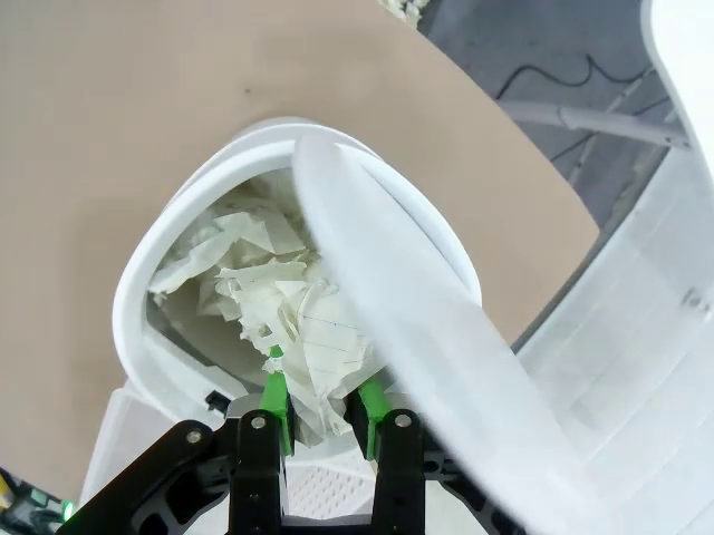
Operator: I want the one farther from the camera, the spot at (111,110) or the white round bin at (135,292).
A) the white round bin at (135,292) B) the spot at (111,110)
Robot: B
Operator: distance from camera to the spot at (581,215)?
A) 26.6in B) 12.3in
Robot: B
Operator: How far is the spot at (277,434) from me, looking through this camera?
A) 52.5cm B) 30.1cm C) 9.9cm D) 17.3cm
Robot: C
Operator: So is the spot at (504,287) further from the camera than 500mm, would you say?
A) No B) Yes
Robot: A
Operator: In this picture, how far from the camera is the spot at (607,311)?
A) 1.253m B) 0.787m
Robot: A
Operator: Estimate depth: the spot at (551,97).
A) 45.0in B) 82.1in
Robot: A
